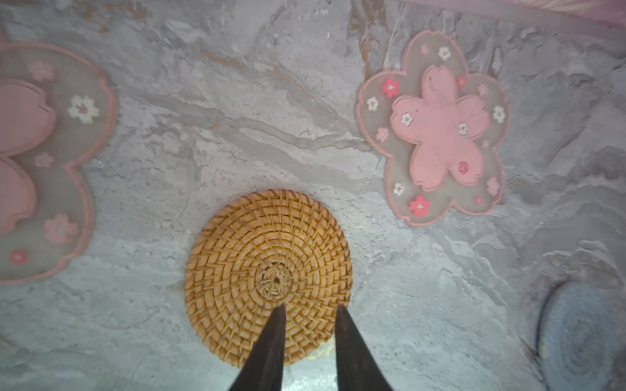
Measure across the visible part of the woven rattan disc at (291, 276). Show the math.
True size ~ 10.6 cm
Edges: (185, 282), (351, 273)
Apparent size = sqrt((351 - 185)**2 + (282 - 273)**2) = 166 px
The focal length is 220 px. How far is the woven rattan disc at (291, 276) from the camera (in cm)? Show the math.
Depth = focal length * true size / apparent size = 220 * 10.6 / 166 = 14.0 cm
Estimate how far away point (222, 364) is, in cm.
13.8
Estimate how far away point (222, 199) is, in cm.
14.2
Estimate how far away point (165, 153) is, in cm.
13.5
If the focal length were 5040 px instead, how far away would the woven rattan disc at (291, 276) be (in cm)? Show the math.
Depth = focal length * true size / apparent size = 5040 * 10.6 / 166 = 321.8 cm
